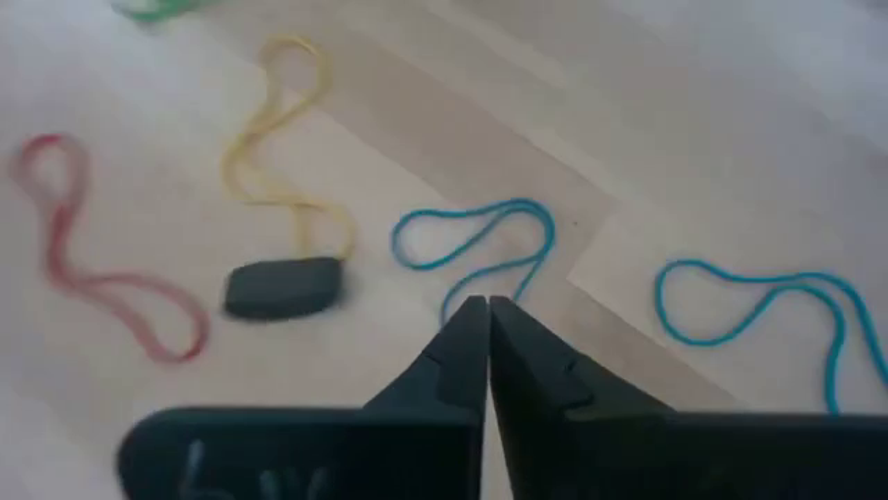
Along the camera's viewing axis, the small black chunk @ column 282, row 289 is 19.6 cm out.
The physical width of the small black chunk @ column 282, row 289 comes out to 2.7 cm.
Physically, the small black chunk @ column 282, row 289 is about 5.1 cm in length.
